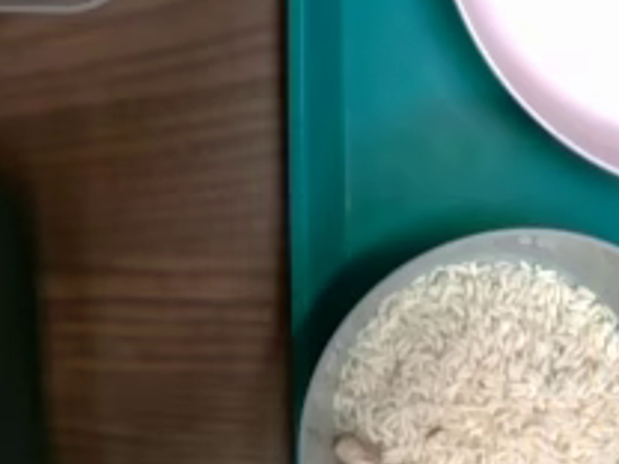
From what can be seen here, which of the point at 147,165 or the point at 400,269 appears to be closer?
the point at 400,269

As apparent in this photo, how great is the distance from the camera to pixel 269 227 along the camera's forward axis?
29.9 cm

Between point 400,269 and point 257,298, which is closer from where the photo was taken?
point 400,269

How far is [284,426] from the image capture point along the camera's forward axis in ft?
1.006

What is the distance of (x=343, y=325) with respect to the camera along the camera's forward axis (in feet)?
0.895

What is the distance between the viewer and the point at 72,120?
0.292 metres

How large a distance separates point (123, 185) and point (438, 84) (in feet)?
0.329

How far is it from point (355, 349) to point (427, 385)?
24 millimetres

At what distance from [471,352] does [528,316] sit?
2.0cm

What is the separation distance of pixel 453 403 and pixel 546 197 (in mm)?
69

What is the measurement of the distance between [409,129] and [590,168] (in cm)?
5.8

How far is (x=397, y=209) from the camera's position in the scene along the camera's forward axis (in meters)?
0.297

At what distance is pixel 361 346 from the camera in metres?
0.289

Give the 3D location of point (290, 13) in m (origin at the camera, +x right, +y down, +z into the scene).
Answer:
(-0.005, -0.062, 0.277)

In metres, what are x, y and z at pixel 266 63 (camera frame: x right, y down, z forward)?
(-0.013, -0.050, 0.293)

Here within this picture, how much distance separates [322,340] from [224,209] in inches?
1.97

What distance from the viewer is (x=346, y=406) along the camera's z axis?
0.289m

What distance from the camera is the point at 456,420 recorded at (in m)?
0.289

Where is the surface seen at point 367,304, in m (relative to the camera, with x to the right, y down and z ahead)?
(0.017, 0.021, 0.279)

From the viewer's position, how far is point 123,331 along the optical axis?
0.300 m
